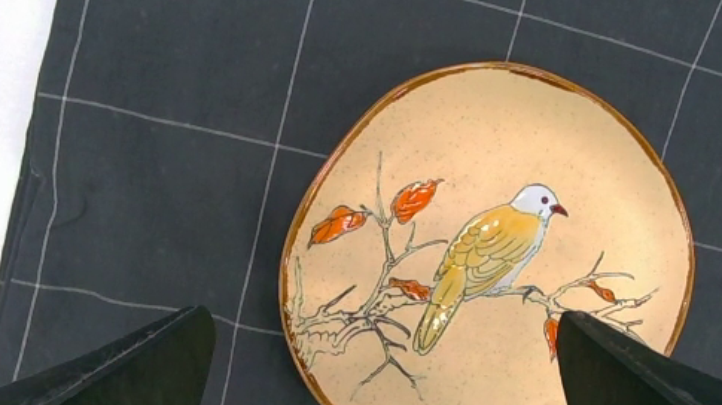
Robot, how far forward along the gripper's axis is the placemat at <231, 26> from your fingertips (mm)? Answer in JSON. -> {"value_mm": 170}
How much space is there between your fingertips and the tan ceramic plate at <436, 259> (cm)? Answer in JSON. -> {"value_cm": 13.9}
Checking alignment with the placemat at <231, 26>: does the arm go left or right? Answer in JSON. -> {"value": "left"}
